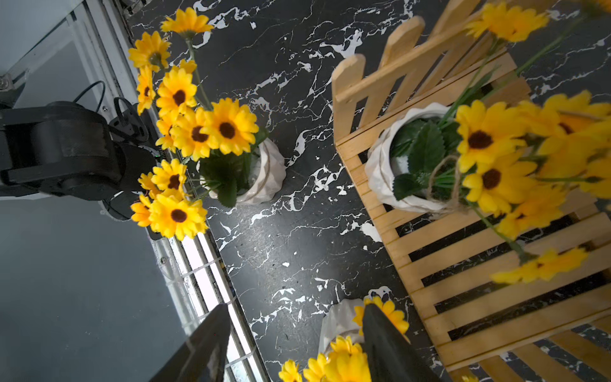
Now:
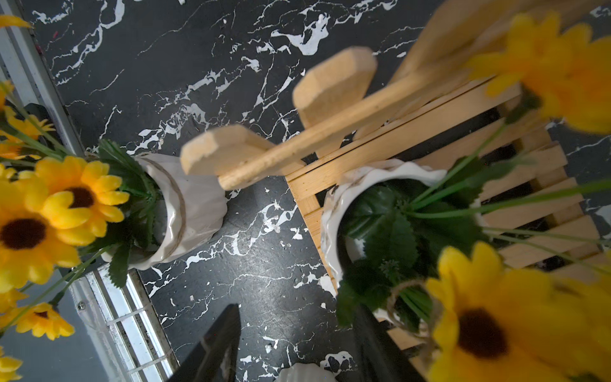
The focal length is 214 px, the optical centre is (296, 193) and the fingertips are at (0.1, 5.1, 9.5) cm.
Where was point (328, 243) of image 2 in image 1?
[382, 159]
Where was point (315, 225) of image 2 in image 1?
[360, 177]
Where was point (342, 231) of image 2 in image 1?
[390, 154]
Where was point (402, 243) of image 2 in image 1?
[433, 147]
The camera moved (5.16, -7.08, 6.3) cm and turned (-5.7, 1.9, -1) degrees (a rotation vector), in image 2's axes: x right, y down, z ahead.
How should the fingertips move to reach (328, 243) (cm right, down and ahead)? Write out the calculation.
In image 1: (382, 159)
Lens distortion: small
With the camera's turn undone = (382, 159) rotated by (5.7, -1.9, 1) degrees = (376, 139)
Disparity in y = 139 − 243 = -104 px
Pixels from centre = 139 − 193 = -54 px
Depth = (focal length × move down − pixels from centre × move ahead) ÷ disparity = (214 × (-7.08) − (-54) × 6.3) ÷ (-104) = (-1515.12 − (-340.2)) ÷ (-104) = -1174.92 ÷ (-104) = 11.3 cm
Right of the camera = (x − centre x) × depth ÷ focal length = (328 − 296) × 11.3 ÷ 214 = 1.7 cm
Down from the camera = (y − centre y) × depth ÷ focal length = (243 − 193) × 11.3 ÷ 214 = 2.6 cm
From the fingertips = (right, down, depth) − fingertips = (1.7, 2.6, 11.3) − (0.1, 5.1, 9.5) = (1.6, -2.5, 1.8) cm
Is that point where the fingertips would close? no
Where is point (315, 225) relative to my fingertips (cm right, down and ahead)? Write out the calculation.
In image 1: (360, 177)
Lens distortion: small
With the camera's turn undone = (360, 177) rotated by (5.7, -1.9, 1) degrees = (354, 157)
Disparity in y = 157 − 225 = -68 px
Pixels from centre = 157 − 193 = -36 px
Depth = (focal length × move down − pixels from centre × move ahead) ÷ disparity = (214 × (-7.08) − (-36) × 6.3) ÷ (-68) = (-1515.12 − (-226.8)) ÷ (-68) = -1288.32 ÷ (-68) = 18.9 cm
Right of the camera = (x − centre x) × depth ÷ focal length = (315 − 296) × 18.9 ÷ 214 = 1.7 cm
Down from the camera = (y − centre y) × depth ÷ focal length = (225 − 193) × 18.9 ÷ 214 = 2.8 cm
From the fingertips = (right, down, depth) − fingertips = (1.7, 2.8, 18.9) − (0.1, 5.1, 9.5) = (1.6, -2.3, 9.4) cm
Is that point where the fingertips would close? no
